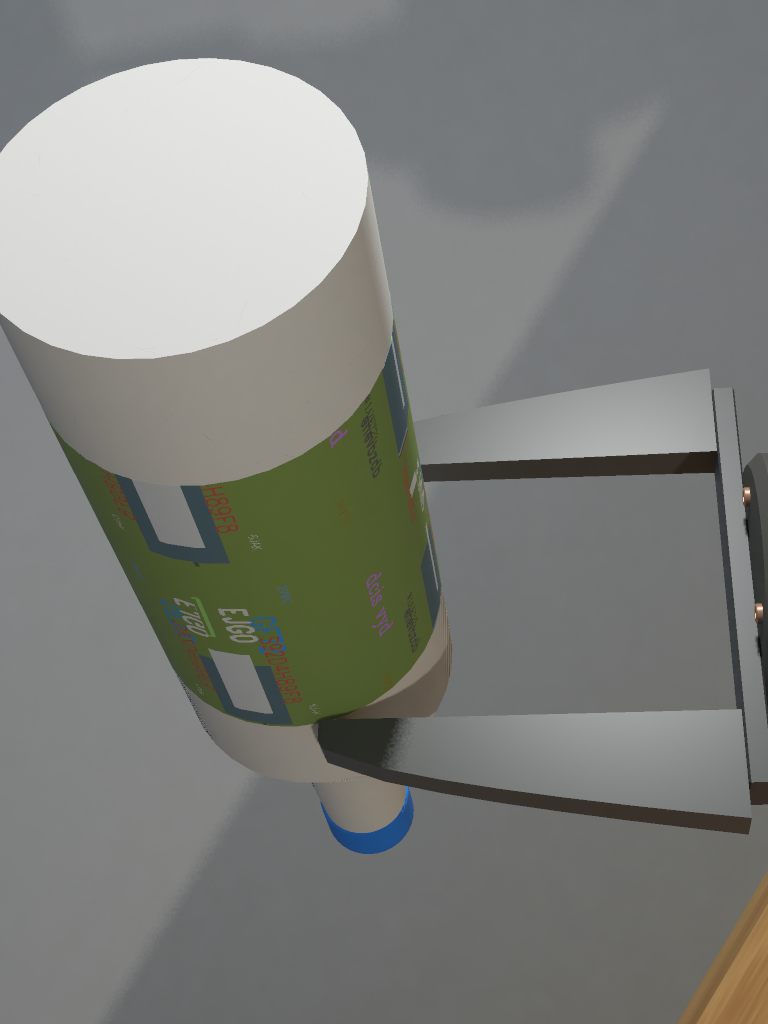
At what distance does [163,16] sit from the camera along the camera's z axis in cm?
163.6

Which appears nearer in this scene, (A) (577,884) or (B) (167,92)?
(B) (167,92)

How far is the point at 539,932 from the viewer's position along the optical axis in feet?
5.178

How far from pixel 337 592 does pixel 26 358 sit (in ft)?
0.309

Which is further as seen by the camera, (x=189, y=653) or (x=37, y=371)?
(x=189, y=653)

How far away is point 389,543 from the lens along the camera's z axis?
1.180 ft

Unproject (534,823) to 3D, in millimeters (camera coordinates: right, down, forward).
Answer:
(150, 310, 1584)

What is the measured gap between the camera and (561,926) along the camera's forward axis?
62.14 inches

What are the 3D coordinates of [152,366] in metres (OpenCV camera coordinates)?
(-0.041, -0.026, 0.279)

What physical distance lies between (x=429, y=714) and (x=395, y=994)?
121.6 centimetres

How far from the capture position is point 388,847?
540mm

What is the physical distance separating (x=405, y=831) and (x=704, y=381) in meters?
0.195

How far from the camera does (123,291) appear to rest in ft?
0.940

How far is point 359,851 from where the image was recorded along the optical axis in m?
0.540

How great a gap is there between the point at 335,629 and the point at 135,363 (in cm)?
10.8

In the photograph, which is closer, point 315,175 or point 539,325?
point 315,175

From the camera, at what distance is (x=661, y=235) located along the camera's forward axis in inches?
63.69
